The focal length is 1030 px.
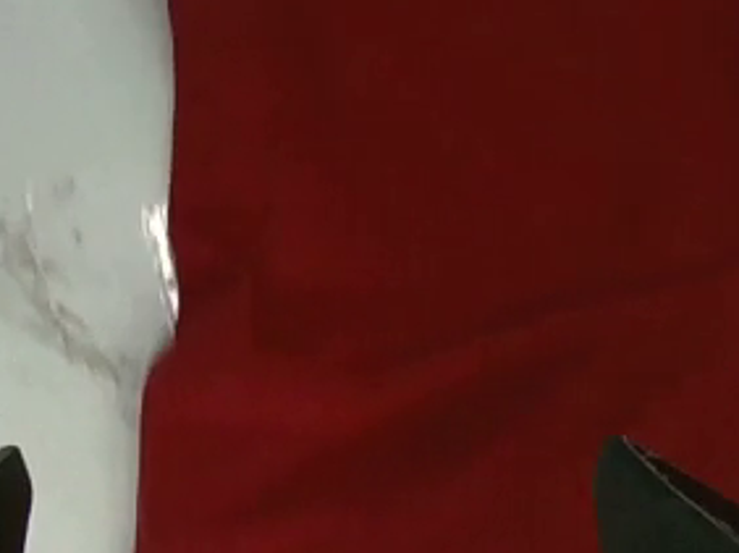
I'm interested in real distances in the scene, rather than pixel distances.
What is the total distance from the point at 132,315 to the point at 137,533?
2.32 inches

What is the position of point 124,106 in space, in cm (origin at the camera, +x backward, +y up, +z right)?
(-24.2, 4.0, -5.8)

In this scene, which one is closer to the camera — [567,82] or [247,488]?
[567,82]

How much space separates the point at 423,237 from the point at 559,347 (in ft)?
0.15

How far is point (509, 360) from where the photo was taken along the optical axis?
0.838 feet

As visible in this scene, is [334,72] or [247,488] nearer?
[334,72]

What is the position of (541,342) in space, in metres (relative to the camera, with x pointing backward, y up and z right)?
(-0.255, -0.016, 0.042)

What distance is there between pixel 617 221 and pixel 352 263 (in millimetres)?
64

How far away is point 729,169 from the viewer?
24.5 cm

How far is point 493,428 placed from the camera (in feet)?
0.85

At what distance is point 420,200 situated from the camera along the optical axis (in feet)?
0.80

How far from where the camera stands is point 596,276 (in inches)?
9.89

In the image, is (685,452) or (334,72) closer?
(334,72)

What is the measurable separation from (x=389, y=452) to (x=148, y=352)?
66mm

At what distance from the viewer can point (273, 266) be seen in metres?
0.25

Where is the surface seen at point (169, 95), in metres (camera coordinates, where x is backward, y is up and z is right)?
(-0.241, 0.042, -0.047)

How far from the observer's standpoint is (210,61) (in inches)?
9.19

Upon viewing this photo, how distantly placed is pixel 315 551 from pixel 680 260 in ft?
0.39

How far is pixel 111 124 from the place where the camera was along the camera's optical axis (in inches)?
9.55

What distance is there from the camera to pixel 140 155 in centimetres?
24.4

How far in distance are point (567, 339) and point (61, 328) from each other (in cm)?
12.6
